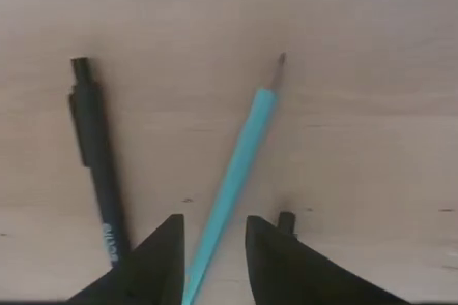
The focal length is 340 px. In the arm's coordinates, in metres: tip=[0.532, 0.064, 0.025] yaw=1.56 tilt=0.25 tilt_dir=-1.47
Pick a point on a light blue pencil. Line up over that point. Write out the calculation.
Light blue pencil: pixel (253, 131)
Going straight down, the gripper lands at: (231, 196)
Offset right in the image ~ 0.006 m
Offset up in the image ~ 0.026 m
Image right, in the arm's axes = (cos(yaw), sin(yaw)) = (cos(1.56), sin(1.56)) = (0.011, 1.000)
Image up, in the arm's axes = (-sin(yaw), cos(yaw)) = (-1.000, 0.011)
Move = offset right * image right + offset up * image up = 0.006 * (0.011, 1.000) + 0.026 * (-1.000, 0.011) = (-0.026, 0.006) m
Goal = tip + move = (0.532, 0.064) + (-0.026, 0.006) = (0.506, 0.070) m
Length of the move = sqrt((-0.026)**2 + 0.006**2) = 0.027 m
Already lined up (within 0.02 m)? 0.027 >= 0.02, so no
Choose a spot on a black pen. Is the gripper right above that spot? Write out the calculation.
Black pen: pixel (87, 105)
Going straight down, the gripper lands at: (231, 196)
Offset right in the image ~ -0.054 m
Offset up in the image ~ 0.033 m
Image right, in the arm's axes = (cos(yaw), sin(yaw)) = (cos(1.56), sin(1.56)) = (0.011, 1.000)
Image up, in the arm's axes = (-sin(yaw), cos(yaw)) = (-1.000, 0.011)
Move = offset right * image right + offset up * image up = -0.054 * (0.011, 1.000) + 0.033 * (-1.000, 0.011) = (-0.034, -0.054) m
Goal = tip + move = (0.532, 0.064) + (-0.034, -0.054) = (0.498, 0.010) m
Length of the move = sqrt((-0.034)**2 + (-0.054)**2) = 0.064 m
Lined up (within 0.02 m)? 0.064 >= 0.02, so no
